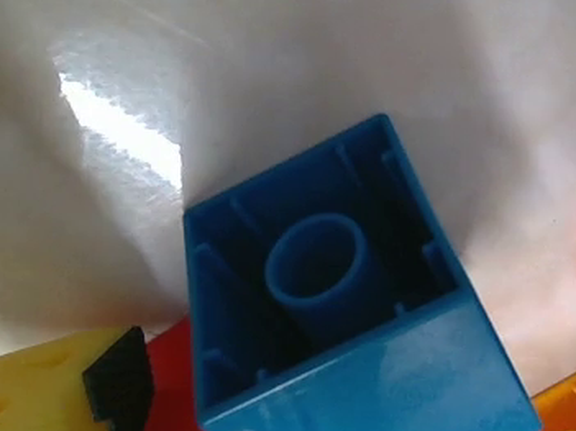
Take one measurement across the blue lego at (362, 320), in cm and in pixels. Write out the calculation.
Actual size ≈ 3.1 cm
Edge pixels: (196, 403), (464, 270)
Size in pixels = √((464 - 196)² + (403 - 270)²) = 299 px
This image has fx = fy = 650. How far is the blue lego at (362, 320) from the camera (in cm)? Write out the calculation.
Depth = focal length × actual size / size in pixels = 650 × 3.1 / 299 = 6.7 cm
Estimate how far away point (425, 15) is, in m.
0.080
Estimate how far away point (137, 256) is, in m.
0.092
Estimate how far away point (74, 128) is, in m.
0.077
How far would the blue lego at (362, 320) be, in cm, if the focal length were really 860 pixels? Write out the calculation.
Depth = focal length × actual size / size in pixels = 860 × 3.1 / 299 = 8.9 cm
